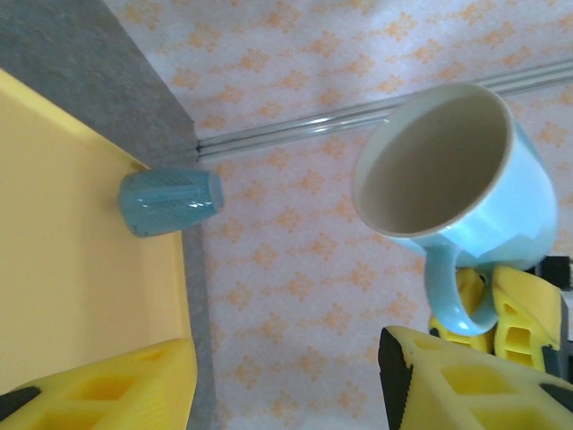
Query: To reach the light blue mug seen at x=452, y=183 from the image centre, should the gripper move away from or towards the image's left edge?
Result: Away from.
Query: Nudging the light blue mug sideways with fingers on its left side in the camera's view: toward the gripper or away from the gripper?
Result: Away from the gripper.
